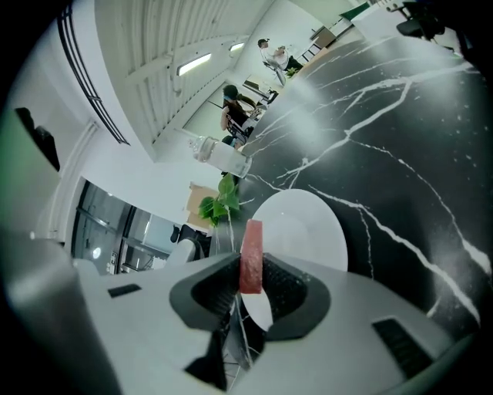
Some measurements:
Input: Set the gripper width for the meat: how wide is it? Roughly is fine.
Output: That'd be about 2 centimetres.
Input: Based on this photo, what's the distance between the plate located at [308, 227] and the meat located at [252, 245]? Roughly is fine.
Output: Roughly 5 centimetres in a straight line.
